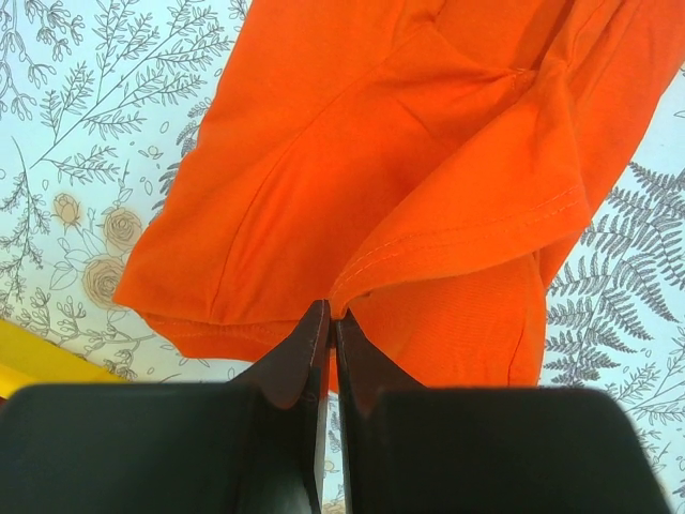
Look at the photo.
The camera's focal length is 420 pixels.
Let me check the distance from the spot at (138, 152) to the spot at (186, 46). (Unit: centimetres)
approx 7.0 cm
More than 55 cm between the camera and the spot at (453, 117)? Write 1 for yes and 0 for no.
0
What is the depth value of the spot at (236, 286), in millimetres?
Close to 265 mm.
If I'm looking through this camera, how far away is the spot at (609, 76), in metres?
It's roughly 0.228 m from the lens.
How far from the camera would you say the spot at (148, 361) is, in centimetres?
29.8 cm or so.
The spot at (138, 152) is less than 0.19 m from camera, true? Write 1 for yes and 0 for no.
0
